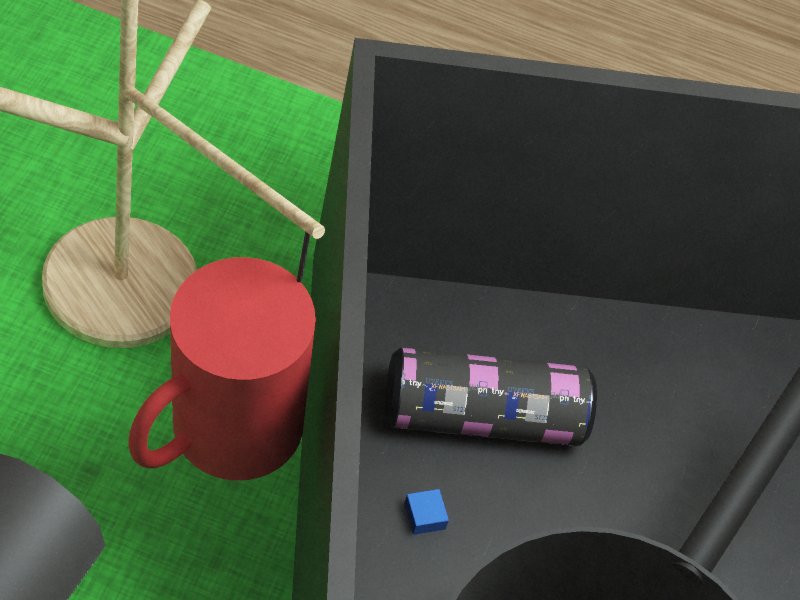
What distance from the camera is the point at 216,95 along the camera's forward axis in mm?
1242

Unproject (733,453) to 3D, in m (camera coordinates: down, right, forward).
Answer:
(0.105, 0.229, 1.123)

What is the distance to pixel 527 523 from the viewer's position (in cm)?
106.5

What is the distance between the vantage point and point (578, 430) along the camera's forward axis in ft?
3.512

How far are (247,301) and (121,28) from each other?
7.13 inches

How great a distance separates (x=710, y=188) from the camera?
1.081m

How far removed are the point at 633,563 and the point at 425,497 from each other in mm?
154

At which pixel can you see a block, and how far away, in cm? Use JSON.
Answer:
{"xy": [426, 511], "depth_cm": 104.4}

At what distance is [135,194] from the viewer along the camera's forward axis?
1.175 m

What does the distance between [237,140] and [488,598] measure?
0.425 meters

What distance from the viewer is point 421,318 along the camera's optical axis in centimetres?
114.7

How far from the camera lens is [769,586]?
106.6cm

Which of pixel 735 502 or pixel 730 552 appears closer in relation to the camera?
pixel 735 502

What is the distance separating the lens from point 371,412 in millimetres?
1096

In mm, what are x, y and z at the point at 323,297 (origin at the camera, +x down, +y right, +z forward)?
(-2, -48, 1020)

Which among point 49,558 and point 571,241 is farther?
point 571,241

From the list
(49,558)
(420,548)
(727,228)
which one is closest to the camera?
(49,558)

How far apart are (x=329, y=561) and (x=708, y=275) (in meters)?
0.472
